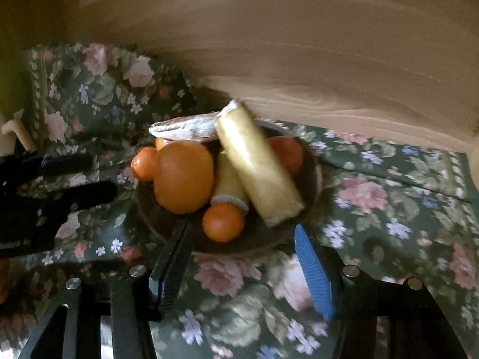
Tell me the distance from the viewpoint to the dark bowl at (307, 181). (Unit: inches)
8.8 inches.
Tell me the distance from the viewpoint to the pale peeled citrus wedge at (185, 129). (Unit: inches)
8.2 inches.
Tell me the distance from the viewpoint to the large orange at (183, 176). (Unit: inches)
6.9 inches.
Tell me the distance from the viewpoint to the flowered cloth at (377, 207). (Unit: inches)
8.2 inches.
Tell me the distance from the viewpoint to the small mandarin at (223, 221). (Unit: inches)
7.0 inches.
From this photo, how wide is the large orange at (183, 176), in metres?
0.052 metres.
